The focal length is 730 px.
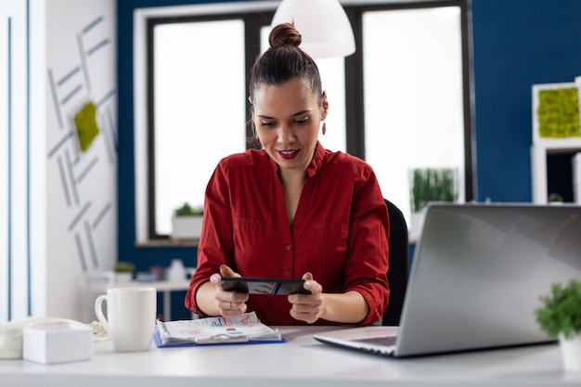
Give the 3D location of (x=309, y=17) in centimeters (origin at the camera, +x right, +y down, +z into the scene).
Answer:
(7, -66, 271)

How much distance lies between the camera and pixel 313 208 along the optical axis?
1666mm

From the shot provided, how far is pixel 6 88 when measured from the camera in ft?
12.9

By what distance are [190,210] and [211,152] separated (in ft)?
1.57

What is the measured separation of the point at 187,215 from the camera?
4594mm

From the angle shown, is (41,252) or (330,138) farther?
(330,138)

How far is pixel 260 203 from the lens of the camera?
1.68 metres

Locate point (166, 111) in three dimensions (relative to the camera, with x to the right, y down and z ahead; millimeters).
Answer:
(-847, -558, 4969)

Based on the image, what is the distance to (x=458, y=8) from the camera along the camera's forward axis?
468 cm

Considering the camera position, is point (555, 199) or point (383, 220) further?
point (555, 199)

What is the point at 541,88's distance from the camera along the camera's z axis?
12.4ft

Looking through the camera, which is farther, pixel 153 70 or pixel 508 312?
pixel 153 70

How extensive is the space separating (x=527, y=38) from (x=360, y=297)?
3.08m

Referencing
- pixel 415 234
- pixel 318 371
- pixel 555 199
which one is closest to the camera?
pixel 318 371

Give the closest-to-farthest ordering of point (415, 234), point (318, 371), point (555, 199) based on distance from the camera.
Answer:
point (318, 371) → point (555, 199) → point (415, 234)

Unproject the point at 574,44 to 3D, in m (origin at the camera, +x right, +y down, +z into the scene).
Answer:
(1.59, -0.84, 4.06)

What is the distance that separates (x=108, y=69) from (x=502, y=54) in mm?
2465

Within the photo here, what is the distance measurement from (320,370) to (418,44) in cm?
406

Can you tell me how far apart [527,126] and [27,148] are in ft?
9.11

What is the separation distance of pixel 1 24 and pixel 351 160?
113 inches

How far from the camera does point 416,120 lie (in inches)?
185

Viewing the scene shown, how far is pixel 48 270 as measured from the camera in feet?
12.8

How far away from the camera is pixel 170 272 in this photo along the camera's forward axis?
174 inches
